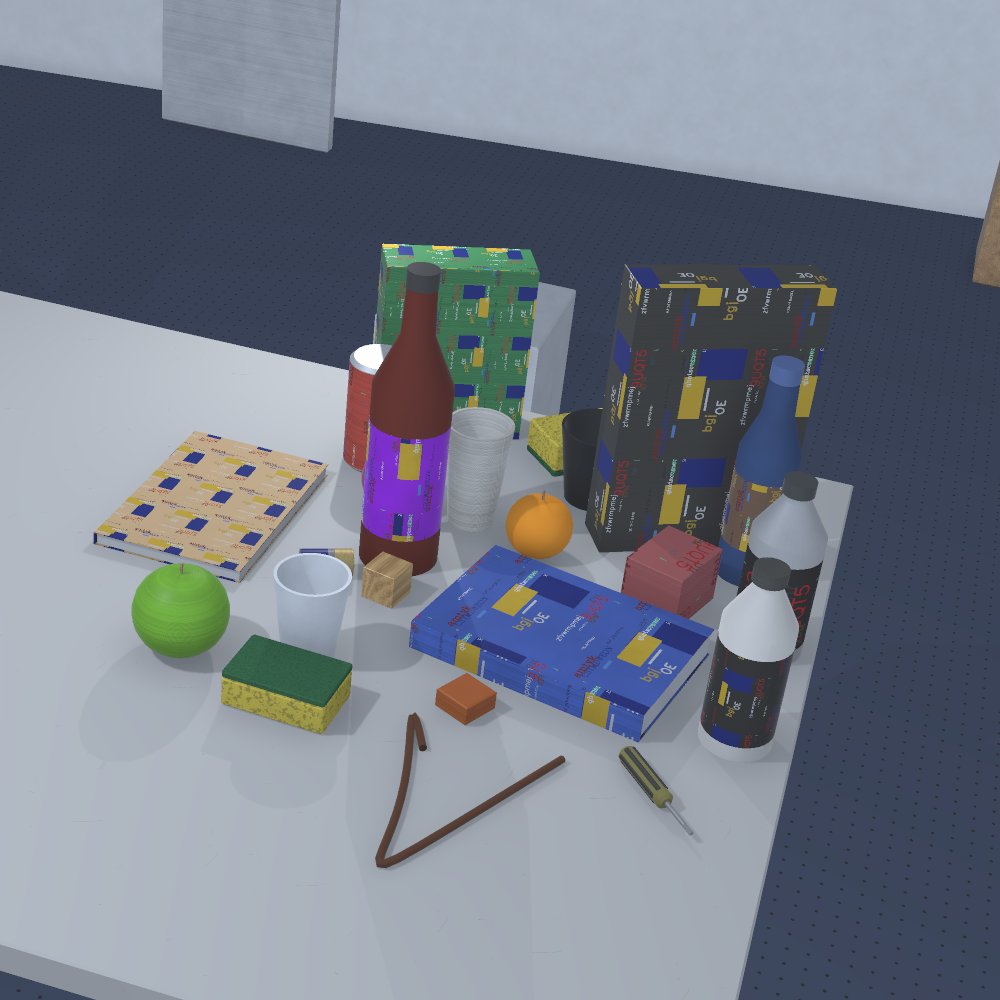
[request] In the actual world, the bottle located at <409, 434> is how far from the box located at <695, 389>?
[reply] 0.28 m
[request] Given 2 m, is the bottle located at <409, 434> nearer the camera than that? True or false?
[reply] True
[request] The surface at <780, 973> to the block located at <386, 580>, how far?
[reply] 1.11 m
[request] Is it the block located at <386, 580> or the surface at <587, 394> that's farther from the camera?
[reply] The surface at <587, 394>
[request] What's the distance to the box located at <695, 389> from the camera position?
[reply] 1.68 m
